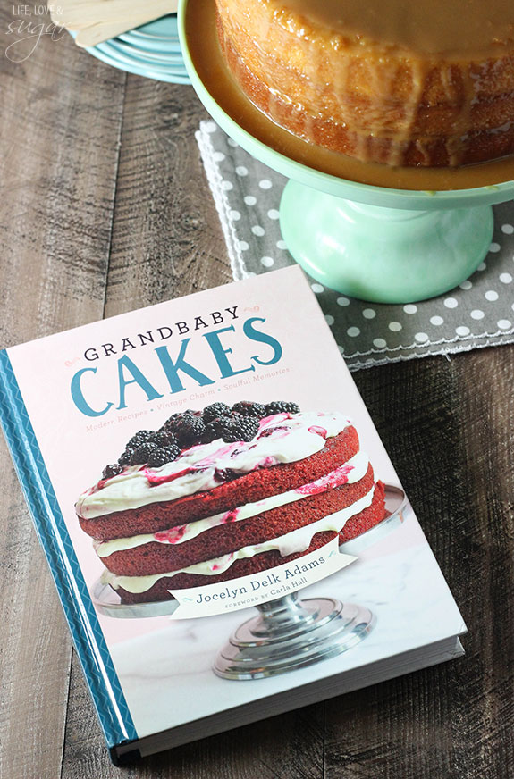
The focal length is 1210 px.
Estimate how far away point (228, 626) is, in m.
0.779
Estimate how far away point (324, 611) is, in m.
0.781
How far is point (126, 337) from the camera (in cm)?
88.3
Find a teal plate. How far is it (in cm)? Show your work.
Location: (138, 59)
Edges: (72, 37), (181, 56)
Size in pixels = sqrt((181 - 72)**2 + (56 - 37)**2) = 111 px
True size ~ 9.5 cm
Distance from the camera = focal length * true size / size in pixels = 1210 * 9.5 / 111 = 103.6 cm
